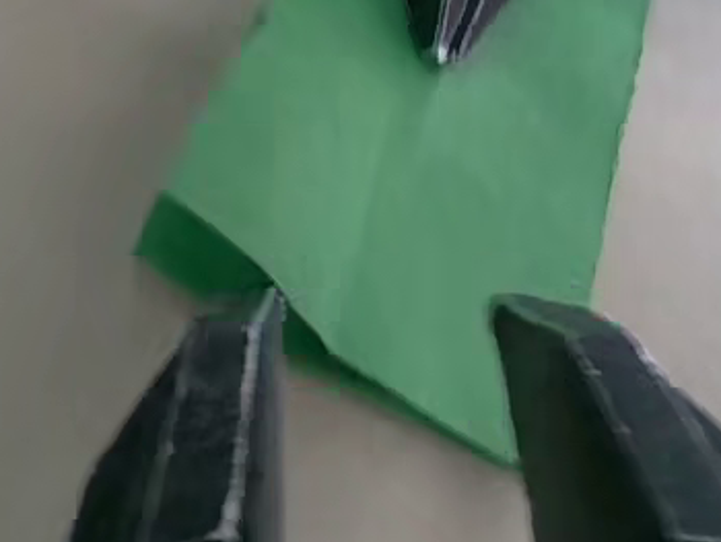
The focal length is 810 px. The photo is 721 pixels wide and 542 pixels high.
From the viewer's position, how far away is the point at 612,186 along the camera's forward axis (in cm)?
16.5

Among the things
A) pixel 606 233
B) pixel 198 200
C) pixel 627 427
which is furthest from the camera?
pixel 606 233

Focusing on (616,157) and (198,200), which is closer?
(198,200)

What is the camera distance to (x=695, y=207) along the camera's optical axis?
0.578 feet

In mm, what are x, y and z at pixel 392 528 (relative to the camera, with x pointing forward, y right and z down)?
(117, 4, 36)

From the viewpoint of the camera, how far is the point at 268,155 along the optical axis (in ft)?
0.40

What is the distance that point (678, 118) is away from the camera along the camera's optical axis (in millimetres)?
184

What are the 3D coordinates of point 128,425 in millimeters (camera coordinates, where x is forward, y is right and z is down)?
(70, -20, 13)

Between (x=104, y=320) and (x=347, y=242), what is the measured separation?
38 mm

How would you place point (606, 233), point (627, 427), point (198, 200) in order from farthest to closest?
point (606, 233) → point (198, 200) → point (627, 427)

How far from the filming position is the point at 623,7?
0.612ft

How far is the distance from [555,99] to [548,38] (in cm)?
1.5

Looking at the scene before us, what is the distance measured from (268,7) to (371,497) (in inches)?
3.19

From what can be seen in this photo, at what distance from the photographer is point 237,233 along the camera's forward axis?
0.376 ft

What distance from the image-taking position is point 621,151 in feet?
0.56

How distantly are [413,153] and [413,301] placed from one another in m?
0.03

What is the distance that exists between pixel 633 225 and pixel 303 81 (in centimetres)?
7.6

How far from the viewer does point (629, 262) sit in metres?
0.16

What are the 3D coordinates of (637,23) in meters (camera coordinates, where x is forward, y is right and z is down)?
(0.187, 0.065, -0.058)

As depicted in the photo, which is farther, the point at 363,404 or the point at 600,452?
the point at 363,404

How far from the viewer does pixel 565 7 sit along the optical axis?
0.17m

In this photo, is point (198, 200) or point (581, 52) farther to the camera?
point (581, 52)

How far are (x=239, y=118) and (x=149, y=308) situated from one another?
0.105 ft
